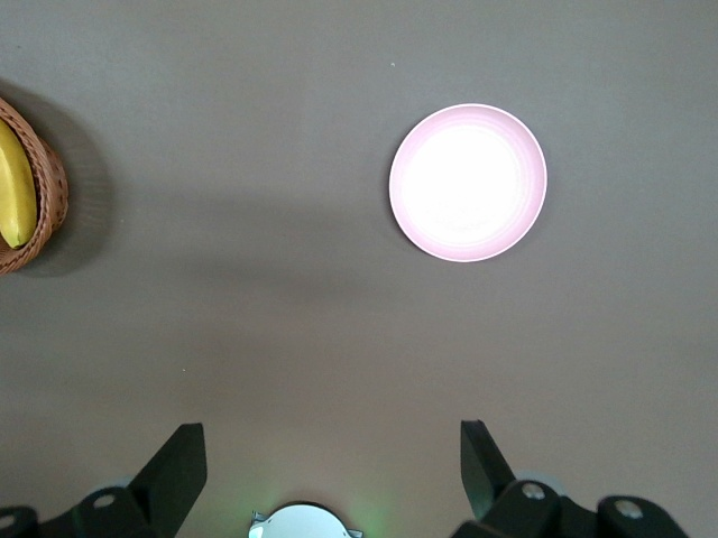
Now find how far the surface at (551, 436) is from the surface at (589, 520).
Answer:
63.3 centimetres
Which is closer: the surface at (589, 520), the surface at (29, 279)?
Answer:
The surface at (589, 520)
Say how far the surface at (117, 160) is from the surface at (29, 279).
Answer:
23.4 centimetres
